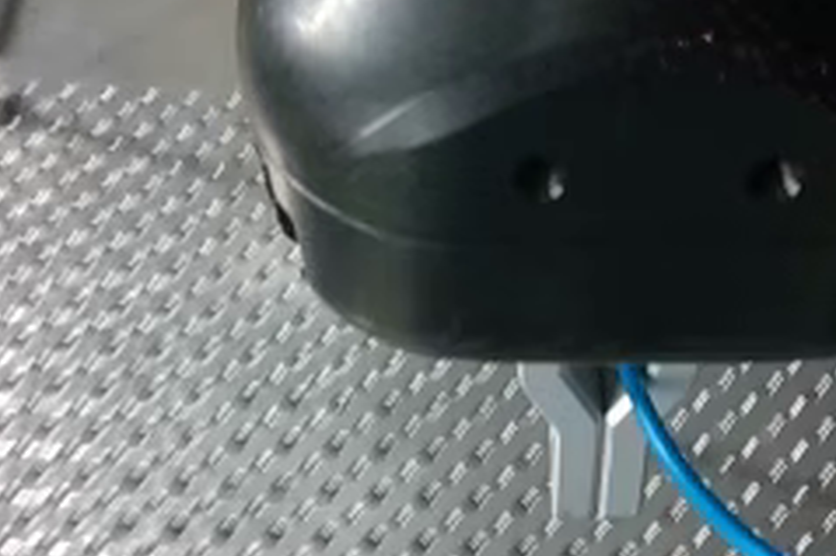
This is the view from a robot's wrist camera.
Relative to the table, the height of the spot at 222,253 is 0.0 cm.
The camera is 41.4 cm above the table.
